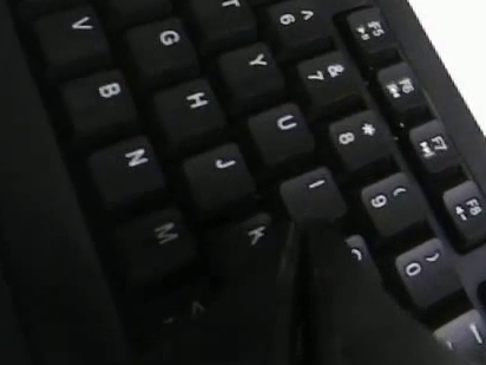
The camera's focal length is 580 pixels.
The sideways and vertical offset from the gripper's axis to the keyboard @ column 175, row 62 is 0.031 metres to the left and 0.038 metres up.
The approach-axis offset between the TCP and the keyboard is 0.045 metres.
